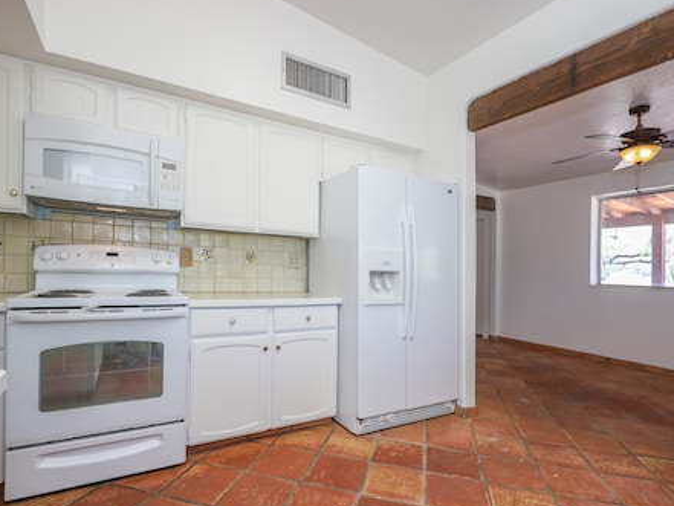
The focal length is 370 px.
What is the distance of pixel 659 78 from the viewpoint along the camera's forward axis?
252cm

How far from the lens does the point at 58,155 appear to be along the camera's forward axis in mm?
1912

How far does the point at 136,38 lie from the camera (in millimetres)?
2063

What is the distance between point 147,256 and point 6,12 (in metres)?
1.26

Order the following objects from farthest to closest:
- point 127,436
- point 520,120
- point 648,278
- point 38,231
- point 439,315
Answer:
point 648,278 → point 520,120 → point 439,315 → point 38,231 → point 127,436

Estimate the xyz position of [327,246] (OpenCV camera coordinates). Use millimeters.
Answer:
(-71, -39, 2690)

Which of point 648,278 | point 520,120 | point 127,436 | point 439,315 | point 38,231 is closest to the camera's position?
point 127,436

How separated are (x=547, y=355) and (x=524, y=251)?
1500 millimetres

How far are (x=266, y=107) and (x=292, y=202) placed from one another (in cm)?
64

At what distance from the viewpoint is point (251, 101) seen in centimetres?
240

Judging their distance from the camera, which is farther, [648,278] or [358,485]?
[648,278]

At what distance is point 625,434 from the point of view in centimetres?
245

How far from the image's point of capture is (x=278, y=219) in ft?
8.57

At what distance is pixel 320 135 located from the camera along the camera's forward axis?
282cm

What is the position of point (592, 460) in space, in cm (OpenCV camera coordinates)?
(144, 118, 208)

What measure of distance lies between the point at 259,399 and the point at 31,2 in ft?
7.32

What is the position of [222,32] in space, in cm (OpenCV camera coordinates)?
(-71, -136, 235)

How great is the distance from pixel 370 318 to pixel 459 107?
69.3 inches

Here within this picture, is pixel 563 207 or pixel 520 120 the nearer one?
pixel 520 120

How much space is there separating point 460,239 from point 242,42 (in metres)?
2.00

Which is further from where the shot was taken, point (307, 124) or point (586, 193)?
point (586, 193)

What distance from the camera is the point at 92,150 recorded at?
6.44 feet

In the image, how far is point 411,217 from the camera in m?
2.54
